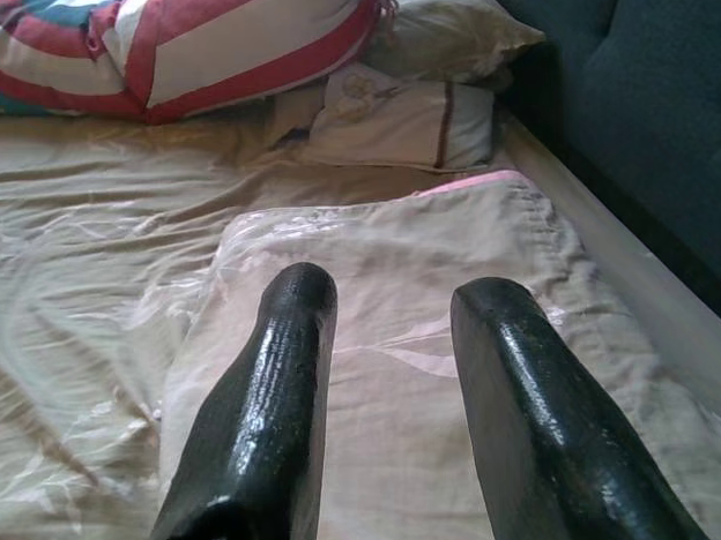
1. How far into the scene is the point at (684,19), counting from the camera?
I'd say 506 mm.
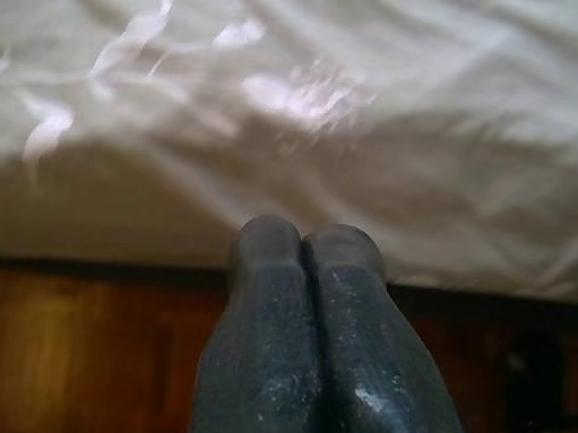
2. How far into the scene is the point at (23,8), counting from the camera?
I'd say 276 mm.
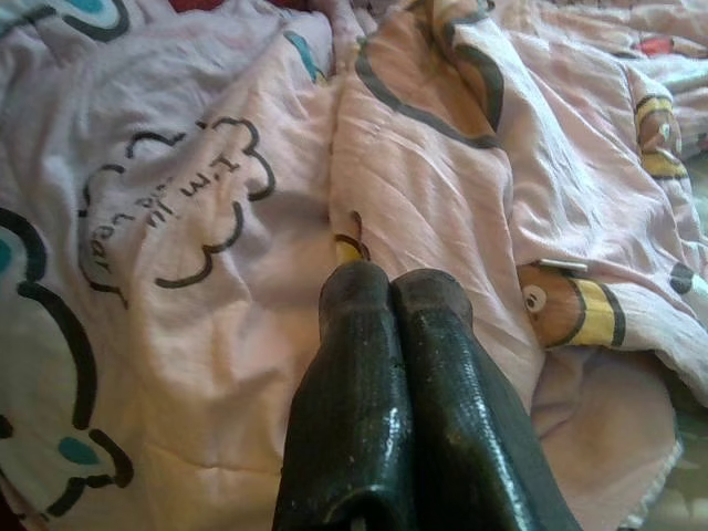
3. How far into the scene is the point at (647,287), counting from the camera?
I'd say 212 mm.
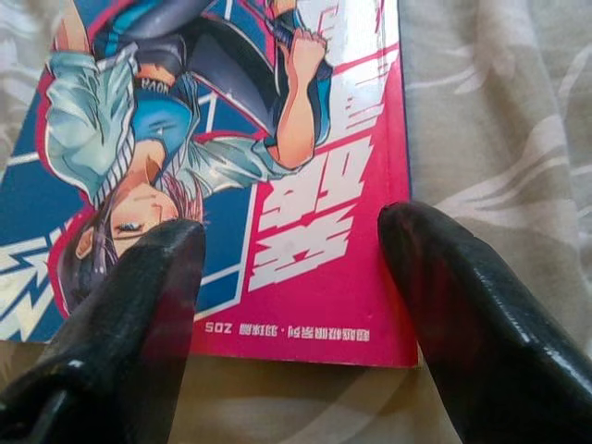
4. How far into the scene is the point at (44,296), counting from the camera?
I'd say 118 mm.
